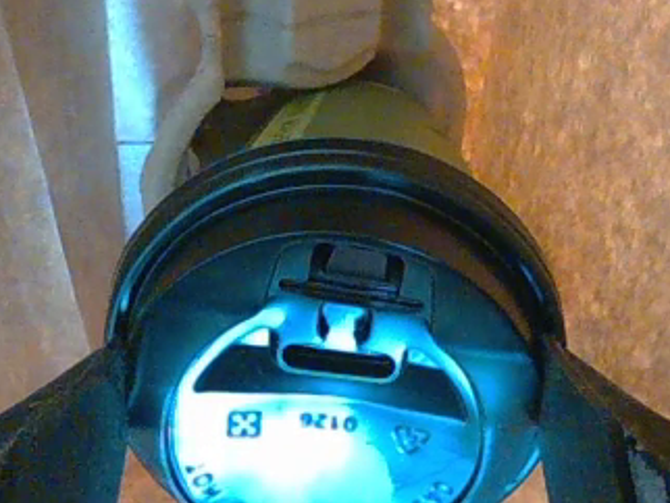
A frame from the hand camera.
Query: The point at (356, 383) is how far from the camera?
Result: 0.127 m
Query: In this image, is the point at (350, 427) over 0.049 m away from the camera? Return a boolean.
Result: True
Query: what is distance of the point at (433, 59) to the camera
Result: 0.233 m
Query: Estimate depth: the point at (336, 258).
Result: 0.127 m
